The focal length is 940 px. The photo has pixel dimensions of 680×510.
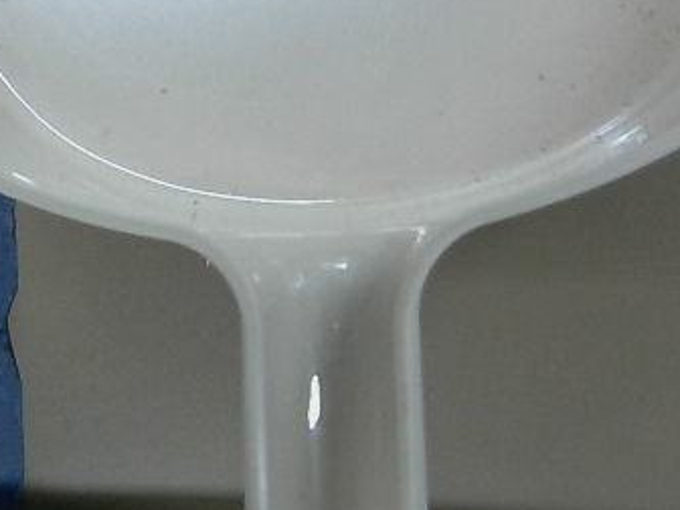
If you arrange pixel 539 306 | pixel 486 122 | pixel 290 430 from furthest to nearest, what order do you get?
pixel 539 306, pixel 486 122, pixel 290 430

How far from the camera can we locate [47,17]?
229 millimetres

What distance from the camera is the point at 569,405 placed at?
9.88 inches

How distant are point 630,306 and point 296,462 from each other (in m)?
0.131

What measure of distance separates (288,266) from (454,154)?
7.7 cm

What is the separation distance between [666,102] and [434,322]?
7.8 centimetres

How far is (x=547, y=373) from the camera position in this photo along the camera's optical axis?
0.251 m

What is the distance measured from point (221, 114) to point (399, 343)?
9.2 centimetres

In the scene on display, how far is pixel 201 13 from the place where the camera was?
0.228 metres

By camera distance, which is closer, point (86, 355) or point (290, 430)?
point (290, 430)

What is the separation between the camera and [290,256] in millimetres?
158

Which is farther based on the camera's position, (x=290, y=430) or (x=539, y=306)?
(x=539, y=306)

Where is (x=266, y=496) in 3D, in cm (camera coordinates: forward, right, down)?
(14.6, -1.2, 3.8)

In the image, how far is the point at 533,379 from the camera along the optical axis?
25.1 cm

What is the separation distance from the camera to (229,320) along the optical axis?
25.3 centimetres

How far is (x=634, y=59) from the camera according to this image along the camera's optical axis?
22.4 cm

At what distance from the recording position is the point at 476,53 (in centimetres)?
22.6

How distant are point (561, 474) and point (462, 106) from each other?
10.2cm

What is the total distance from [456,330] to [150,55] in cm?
10.5

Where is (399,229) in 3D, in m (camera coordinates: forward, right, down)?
(0.165, 0.010, -0.004)

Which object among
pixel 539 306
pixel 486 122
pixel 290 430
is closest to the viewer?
pixel 290 430

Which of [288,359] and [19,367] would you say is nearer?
[288,359]

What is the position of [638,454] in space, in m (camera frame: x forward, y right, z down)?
(0.251, 0.078, 0.052)
